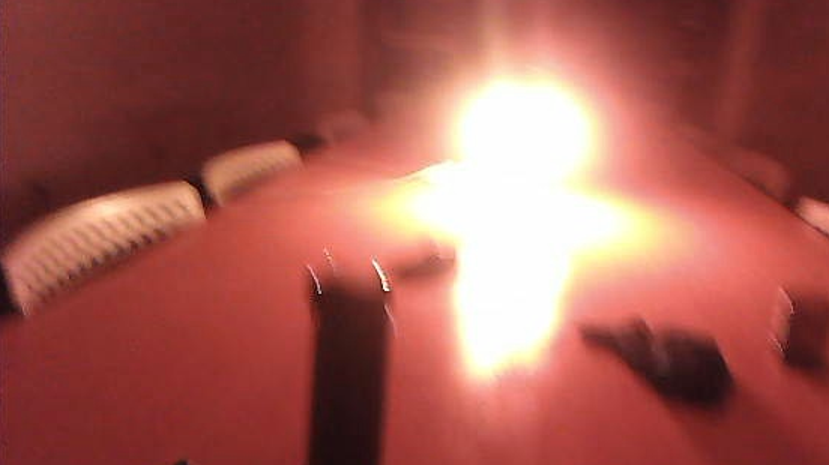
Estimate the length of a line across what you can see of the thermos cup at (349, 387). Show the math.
True size ~ 6.2 cm
Edge pixels: (311, 387), (386, 387)
Size in the image = 386 - 311 = 75 px
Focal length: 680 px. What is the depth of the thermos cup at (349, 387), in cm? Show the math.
Distance = focal length * true size / size in the image = 680 * 6.2 / 75 = 56.2 cm
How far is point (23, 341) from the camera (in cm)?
87.2
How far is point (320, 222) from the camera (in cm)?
147.4
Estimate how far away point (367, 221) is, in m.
1.51
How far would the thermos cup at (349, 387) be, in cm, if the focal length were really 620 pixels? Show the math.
Distance = focal length * true size / size in the image = 620 * 6.2 / 75 = 51.3 cm
